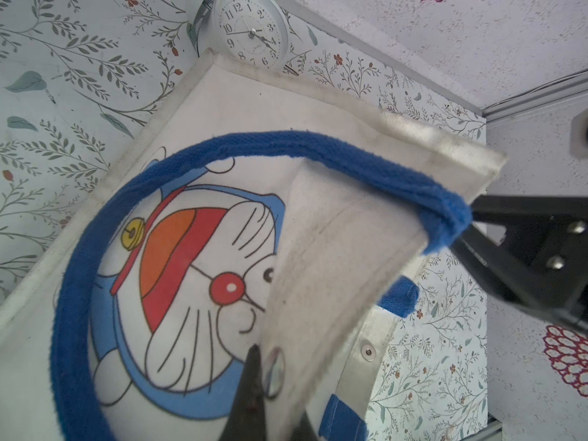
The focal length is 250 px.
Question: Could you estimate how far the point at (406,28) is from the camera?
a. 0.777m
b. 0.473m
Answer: b

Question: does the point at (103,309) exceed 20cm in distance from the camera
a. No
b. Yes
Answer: a

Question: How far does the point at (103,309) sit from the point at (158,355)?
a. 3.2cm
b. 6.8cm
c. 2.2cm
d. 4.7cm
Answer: d

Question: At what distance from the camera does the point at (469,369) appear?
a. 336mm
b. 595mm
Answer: b

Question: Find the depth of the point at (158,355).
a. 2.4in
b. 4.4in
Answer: b

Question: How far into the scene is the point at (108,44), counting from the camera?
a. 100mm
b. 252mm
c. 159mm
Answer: b

